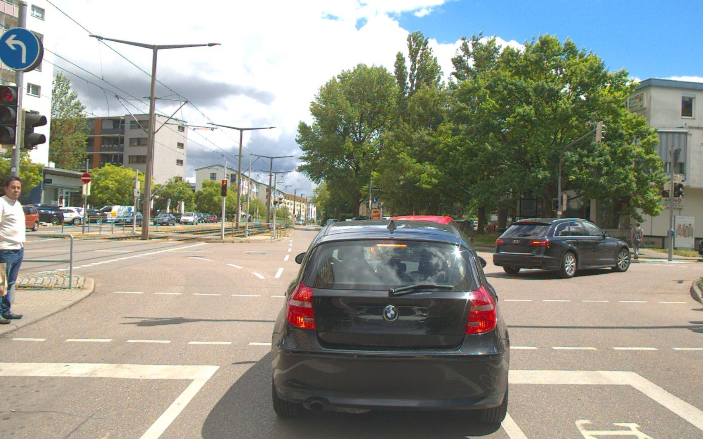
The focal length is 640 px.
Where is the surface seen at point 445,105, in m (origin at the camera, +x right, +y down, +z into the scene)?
(7.24, -8.35, 49.23)

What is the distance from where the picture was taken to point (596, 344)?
7.60m

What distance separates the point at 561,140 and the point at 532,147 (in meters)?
4.76

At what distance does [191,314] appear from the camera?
949 centimetres

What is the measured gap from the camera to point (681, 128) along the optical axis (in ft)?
136

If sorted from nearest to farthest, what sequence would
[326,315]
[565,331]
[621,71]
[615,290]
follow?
[326,315] → [565,331] → [615,290] → [621,71]

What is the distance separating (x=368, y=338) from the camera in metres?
4.08

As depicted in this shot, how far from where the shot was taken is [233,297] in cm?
1117

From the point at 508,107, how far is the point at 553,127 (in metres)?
7.46

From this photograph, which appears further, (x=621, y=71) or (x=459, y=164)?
(x=459, y=164)

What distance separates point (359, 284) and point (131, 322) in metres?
5.29

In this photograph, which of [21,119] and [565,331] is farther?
[21,119]

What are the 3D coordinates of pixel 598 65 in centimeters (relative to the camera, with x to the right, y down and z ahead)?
(1385, -819, 3562)

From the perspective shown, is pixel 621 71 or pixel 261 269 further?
pixel 621 71

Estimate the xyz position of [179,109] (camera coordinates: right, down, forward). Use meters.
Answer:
(-8.87, -5.40, 33.29)

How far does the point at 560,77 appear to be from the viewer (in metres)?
42.3

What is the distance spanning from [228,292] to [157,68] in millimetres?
24133

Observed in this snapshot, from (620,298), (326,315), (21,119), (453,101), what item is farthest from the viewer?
(21,119)

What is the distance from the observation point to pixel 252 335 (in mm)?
7892

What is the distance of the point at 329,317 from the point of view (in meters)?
4.24

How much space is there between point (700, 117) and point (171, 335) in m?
43.9

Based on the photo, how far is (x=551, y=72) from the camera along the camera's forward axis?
44.9 meters

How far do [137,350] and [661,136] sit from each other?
137ft
